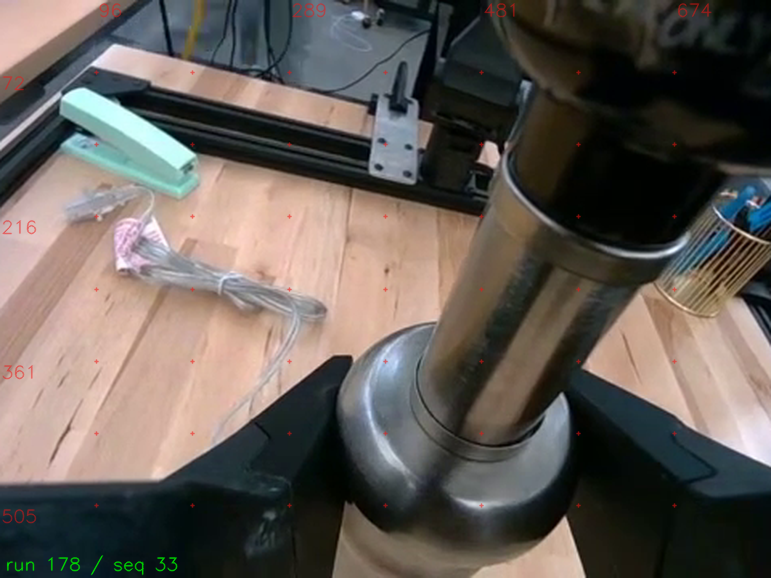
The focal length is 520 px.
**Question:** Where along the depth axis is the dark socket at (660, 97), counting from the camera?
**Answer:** approx. 4 centimeters

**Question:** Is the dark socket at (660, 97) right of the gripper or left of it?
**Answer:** right

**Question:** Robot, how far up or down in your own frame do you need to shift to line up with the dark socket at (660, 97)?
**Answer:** up 6 centimeters

